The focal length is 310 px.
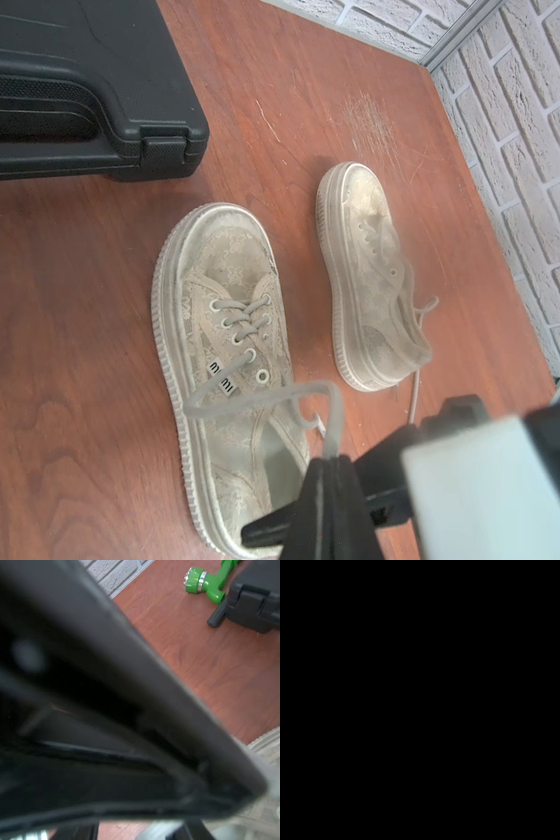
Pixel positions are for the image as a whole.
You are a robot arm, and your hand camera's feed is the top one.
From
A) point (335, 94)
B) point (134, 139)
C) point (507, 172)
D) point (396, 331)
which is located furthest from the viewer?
point (507, 172)

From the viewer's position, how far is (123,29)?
10.12 inches

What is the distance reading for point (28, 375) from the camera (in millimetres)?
226

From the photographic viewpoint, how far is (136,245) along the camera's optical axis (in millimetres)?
278

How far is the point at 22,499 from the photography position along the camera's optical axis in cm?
20.7

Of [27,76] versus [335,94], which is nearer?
[27,76]

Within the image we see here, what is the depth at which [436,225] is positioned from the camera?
0.503 meters

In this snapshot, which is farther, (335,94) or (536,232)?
(536,232)

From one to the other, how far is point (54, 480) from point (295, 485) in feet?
0.490

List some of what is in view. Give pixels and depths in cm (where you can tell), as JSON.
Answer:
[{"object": "black plastic case", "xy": [36, 97], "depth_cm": 23.2}, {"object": "cream lace", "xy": [259, 397]}]

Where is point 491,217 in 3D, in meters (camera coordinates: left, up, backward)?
(-0.482, 0.133, -0.645)

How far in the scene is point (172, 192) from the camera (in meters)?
0.305

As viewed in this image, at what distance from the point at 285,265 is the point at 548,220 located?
1.921 feet

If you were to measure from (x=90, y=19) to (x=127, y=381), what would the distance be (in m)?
0.239

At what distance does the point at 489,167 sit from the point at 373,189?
0.459 metres

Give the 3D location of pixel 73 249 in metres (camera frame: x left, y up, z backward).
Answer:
(0.147, 0.020, -0.259)

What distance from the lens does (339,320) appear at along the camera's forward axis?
330mm

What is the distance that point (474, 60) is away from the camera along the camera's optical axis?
0.620 meters
